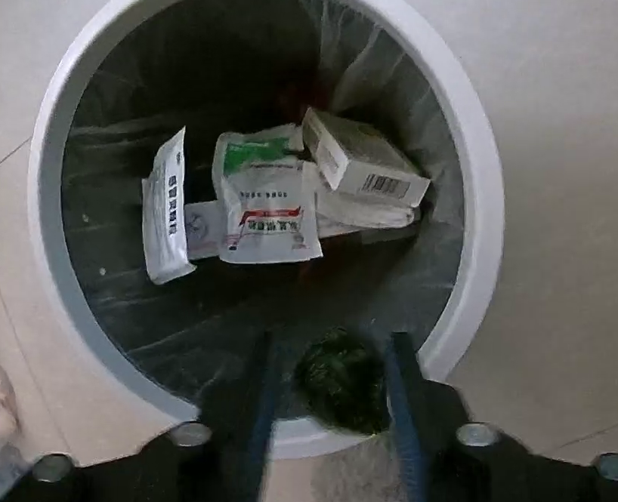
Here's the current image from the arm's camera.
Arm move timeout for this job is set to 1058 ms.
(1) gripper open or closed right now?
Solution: partly open, jaws apart around something
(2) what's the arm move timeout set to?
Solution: The arm move timeout is 1058 ms.
(3) How far away does point (x=146, y=67) sit from the point where this was shot?
Solution: 220 mm
(4) Estimate the distance that separates point (x=395, y=357) and the dark green crumpled wad @ (x=343, y=383).
Solution: 20 mm
(5) Please identify which of the dark green crumpled wad @ (x=343, y=383) and point (x=49, y=315) is nearest the camera.
Solution: the dark green crumpled wad @ (x=343, y=383)
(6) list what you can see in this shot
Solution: bin with liner, white packets, small carton, dark green wad, gripper jaws, tiled floor
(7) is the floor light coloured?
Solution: Yes, the floor is a pale beige tile.
